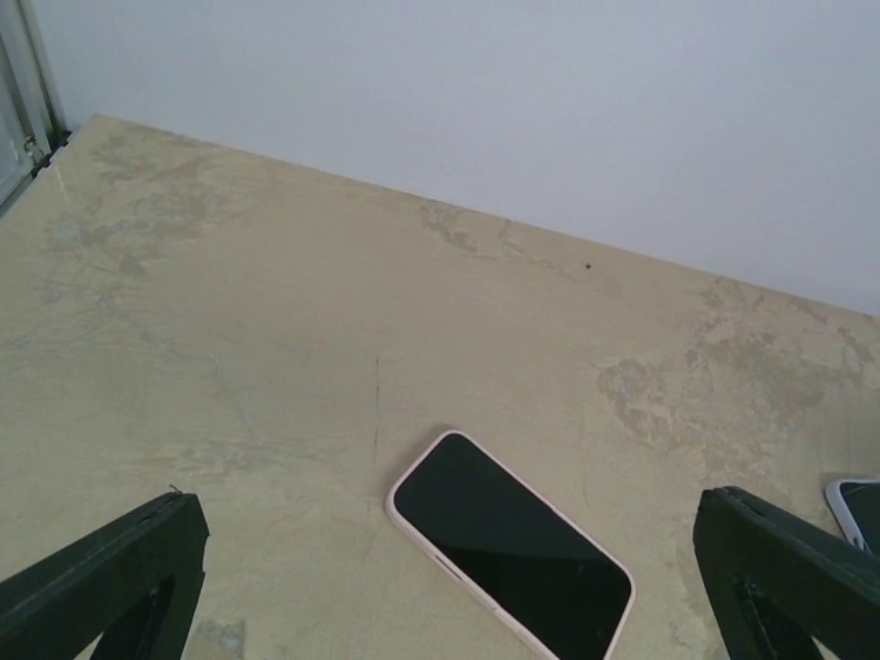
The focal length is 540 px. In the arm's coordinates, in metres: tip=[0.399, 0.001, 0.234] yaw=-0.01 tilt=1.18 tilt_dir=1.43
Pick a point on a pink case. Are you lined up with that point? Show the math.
Pink case: pixel (524, 635)
Where the gripper would land if lowered vertically: below the image
Gap right in the image ≈ 0.106 m
Gap up in the image ≈ 0.028 m
Image right, in the arm's axes = (cos(yaw), sin(yaw)) = (cos(-0.01), sin(-0.01)) = (1.000, -0.010)
Image up, in the arm's axes = (-sin(yaw), cos(yaw)) = (0.010, 1.000)
Move = gap right × image right + gap up × image up = 0.106 × (1.000, -0.010) + 0.028 × (0.010, 1.000) = (0.106, 0.027) m
New position = tip + move = (0.399, 0.001) + (0.106, 0.027) = (0.505, 0.028) m
Length of the move = √(0.106² + 0.027²) = 0.109 m
Lined up (within 0.02 m)? 0.109 ≥ 0.02, so no
